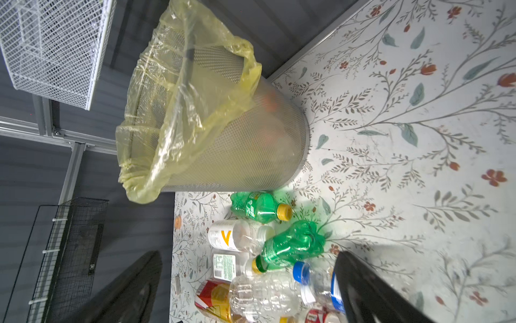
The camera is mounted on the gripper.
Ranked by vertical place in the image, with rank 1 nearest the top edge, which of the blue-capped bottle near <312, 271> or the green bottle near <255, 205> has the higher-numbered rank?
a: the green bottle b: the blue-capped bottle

b: the blue-capped bottle

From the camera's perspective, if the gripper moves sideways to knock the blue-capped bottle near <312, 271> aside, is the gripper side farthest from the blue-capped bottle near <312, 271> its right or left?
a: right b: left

b: left

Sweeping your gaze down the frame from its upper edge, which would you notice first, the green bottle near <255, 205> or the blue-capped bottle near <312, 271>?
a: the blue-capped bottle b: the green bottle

b: the green bottle

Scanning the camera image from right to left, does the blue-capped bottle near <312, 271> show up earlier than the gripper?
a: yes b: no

a: yes

